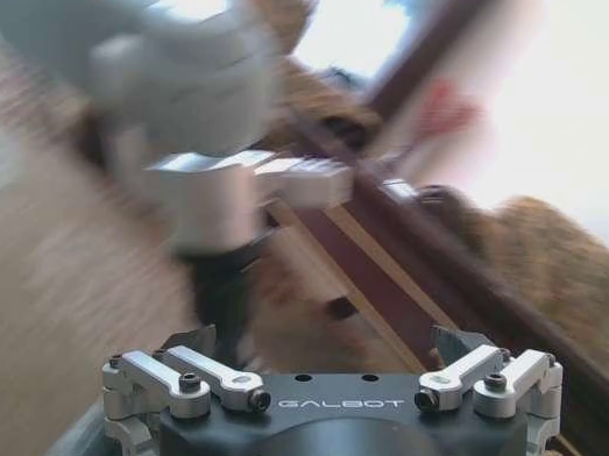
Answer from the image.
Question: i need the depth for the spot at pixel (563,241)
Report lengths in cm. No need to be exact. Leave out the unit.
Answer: 138

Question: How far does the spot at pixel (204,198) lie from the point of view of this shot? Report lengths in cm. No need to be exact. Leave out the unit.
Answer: 29

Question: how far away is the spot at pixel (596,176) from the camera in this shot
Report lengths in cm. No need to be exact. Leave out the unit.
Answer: 159

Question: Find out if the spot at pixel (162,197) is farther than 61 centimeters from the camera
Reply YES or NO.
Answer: NO

